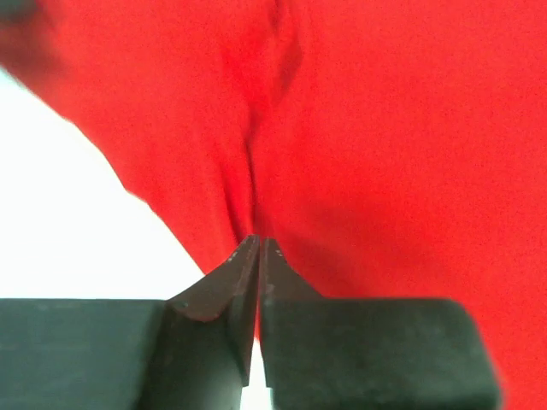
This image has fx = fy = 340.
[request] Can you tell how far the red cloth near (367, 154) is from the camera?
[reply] 19.7 cm
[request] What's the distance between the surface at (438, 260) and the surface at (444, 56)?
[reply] 11.4 cm
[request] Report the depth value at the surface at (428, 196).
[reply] 19.3 cm
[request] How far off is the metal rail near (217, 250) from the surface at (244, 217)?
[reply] can't see any metal rail
